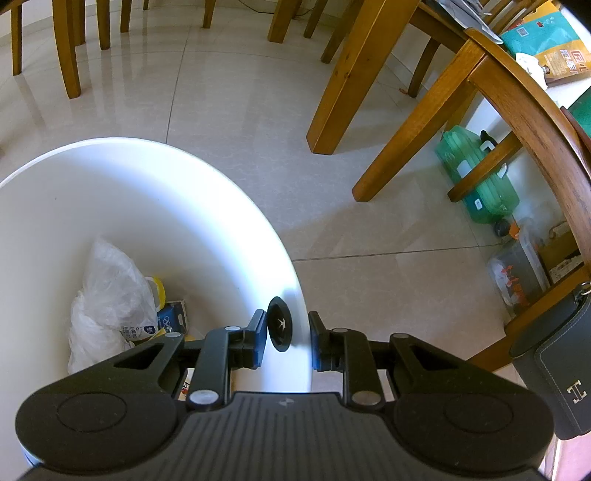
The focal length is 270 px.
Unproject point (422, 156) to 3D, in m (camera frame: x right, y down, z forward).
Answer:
(0.407, -0.292, 0.757)

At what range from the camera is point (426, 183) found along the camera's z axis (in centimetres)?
69.1

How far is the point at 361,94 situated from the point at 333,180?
0.19 metres

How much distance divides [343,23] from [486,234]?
2.856ft

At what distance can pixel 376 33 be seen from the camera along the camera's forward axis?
12.88 inches

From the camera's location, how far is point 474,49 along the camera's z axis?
226 millimetres

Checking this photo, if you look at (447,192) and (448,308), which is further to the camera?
(447,192)

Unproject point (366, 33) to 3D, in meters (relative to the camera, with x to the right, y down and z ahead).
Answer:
(0.121, -0.355, 0.333)

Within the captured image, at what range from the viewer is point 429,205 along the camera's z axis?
25.51 inches

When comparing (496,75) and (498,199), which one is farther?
(498,199)

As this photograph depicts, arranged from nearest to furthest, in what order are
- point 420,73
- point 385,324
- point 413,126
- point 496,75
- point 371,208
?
point 496,75 < point 413,126 < point 385,324 < point 371,208 < point 420,73

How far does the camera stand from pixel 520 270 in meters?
0.53

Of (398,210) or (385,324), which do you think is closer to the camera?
(385,324)

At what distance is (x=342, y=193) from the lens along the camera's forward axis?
0.56m

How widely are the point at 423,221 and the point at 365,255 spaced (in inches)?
8.79

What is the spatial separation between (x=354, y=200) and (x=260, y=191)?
0.657 feet

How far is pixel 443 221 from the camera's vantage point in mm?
638

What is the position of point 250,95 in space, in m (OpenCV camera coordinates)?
(-0.113, -0.405, 0.633)

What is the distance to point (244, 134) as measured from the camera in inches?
21.71

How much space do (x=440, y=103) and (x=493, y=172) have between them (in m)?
0.41

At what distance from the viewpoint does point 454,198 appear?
2.250ft

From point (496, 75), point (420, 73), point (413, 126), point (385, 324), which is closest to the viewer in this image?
point (496, 75)

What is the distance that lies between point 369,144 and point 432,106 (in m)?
0.36
